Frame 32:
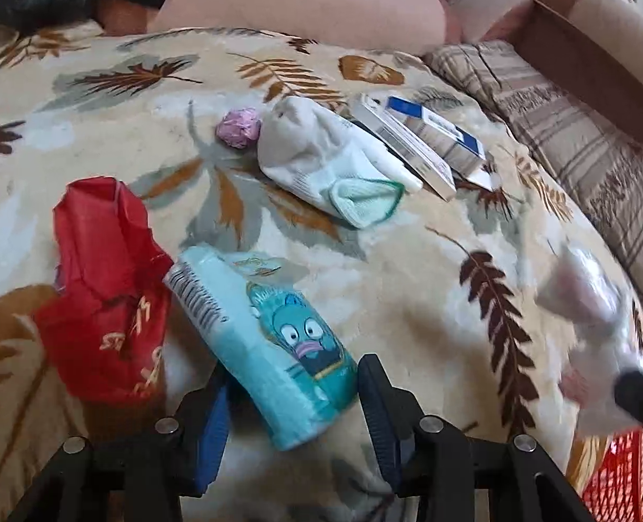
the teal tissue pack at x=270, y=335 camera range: 97 millimeters.
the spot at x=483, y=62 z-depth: 557 millimeters.
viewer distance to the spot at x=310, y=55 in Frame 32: 385 millimeters.
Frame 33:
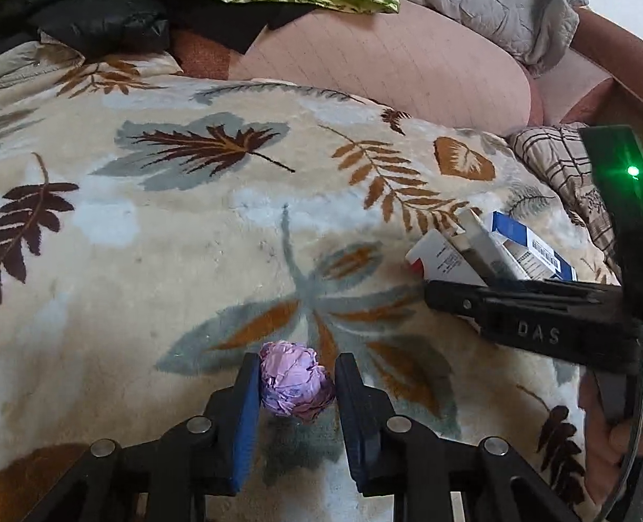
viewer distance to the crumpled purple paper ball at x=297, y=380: 103 millimeters.
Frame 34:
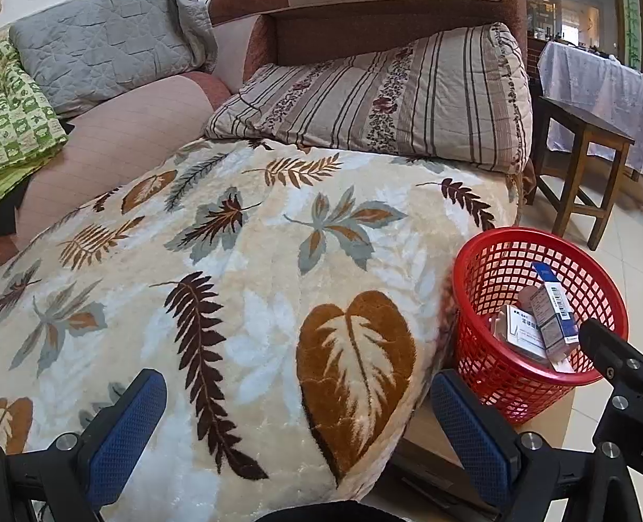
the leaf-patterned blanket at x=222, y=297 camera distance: 305 millimeters.
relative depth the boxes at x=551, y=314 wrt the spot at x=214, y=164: -325 millimeters.
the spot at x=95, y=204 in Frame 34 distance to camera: 553 millimeters.
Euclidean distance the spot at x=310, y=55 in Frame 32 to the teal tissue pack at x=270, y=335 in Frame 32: 421 millimeters.
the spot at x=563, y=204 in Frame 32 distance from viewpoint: 396 millimeters.
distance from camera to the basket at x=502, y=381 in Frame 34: 240 millimeters.
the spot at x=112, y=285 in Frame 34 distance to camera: 344 millimeters.
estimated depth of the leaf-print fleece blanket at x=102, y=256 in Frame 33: 144 millimeters.
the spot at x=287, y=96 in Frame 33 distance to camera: 361 millimeters.
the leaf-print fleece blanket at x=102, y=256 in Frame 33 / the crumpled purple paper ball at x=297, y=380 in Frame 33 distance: 124 millimeters.
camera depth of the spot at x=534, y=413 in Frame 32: 155 millimeters.
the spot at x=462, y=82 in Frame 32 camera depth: 546 millimeters.
